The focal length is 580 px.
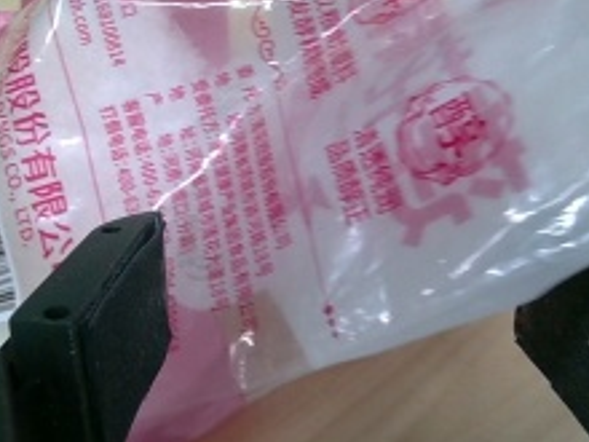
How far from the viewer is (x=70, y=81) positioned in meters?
0.13

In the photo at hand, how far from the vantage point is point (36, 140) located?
0.13 meters

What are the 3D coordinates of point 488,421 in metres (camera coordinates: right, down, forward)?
(0.045, 0.047, 0.132)

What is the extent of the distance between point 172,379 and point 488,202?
6.2 centimetres

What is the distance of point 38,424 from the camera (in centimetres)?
7.1

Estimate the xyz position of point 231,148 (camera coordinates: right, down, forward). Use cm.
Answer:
(-1.1, -1.2, 10.1)

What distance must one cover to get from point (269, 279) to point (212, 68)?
0.134ft

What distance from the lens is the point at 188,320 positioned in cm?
10.0

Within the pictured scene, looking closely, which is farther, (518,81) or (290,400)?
(290,400)

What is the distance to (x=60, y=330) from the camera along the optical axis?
0.07 metres

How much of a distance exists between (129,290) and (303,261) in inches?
1.02

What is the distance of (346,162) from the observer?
88mm

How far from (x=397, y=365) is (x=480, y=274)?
7.2cm

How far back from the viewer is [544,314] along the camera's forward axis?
0.280ft

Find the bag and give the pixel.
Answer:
[384, 162]

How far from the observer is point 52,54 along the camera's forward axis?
0.13 meters

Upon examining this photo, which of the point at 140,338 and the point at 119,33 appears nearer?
the point at 140,338

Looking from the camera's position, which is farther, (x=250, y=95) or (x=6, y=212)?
(x=6, y=212)
